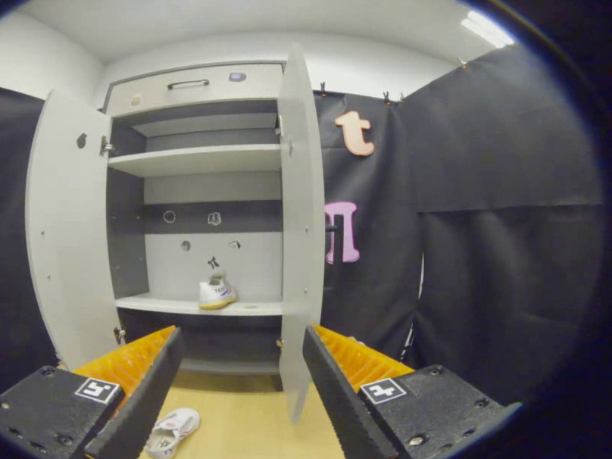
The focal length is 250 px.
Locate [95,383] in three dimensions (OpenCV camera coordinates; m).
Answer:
(-0.075, 0.070, 0.048)

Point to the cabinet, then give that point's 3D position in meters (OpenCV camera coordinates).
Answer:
(193, 86), at (-0.260, -0.433, 0.484)

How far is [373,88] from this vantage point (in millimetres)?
1192

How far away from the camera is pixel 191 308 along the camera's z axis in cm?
53.0

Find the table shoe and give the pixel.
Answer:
(173, 433)

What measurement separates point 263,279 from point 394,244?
70.4 centimetres

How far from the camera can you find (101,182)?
435 mm

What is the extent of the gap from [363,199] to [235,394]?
1.025 meters

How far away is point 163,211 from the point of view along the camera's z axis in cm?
72.3

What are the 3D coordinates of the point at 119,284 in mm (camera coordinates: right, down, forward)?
(-508, 177, 512)

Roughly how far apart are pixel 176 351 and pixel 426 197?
4.129ft

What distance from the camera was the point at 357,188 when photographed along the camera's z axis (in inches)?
44.31

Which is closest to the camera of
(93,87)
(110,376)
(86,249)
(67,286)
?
(110,376)

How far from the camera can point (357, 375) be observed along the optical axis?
0.096 meters

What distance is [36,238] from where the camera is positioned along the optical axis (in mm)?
222

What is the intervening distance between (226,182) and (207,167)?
10.7 centimetres

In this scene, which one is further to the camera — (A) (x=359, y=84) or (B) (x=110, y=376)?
(A) (x=359, y=84)

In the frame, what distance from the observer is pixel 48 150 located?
0.233 m

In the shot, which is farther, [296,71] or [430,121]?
[430,121]

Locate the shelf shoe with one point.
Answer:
(217, 291)
